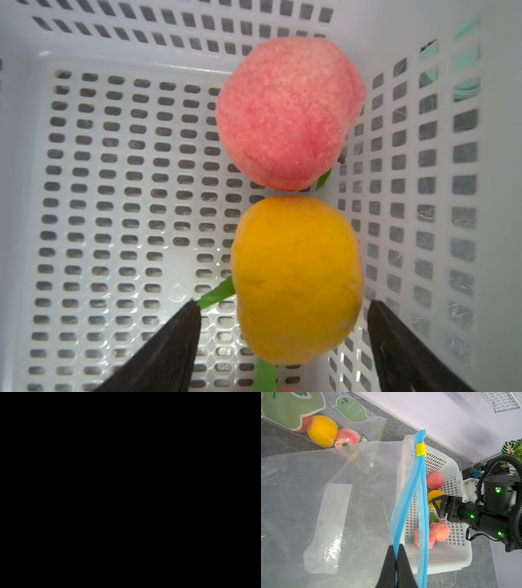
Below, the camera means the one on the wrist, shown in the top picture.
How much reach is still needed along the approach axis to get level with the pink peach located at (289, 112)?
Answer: Roughly 3.1 centimeters ahead of the tips.
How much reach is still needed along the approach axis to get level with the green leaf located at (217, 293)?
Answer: Roughly 2.8 centimeters ahead of the tips.
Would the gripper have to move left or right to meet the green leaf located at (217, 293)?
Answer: Pretty sure it's left.
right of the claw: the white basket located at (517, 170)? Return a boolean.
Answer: True
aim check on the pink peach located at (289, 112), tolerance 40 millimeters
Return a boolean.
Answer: False
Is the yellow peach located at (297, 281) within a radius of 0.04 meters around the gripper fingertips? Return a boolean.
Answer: True
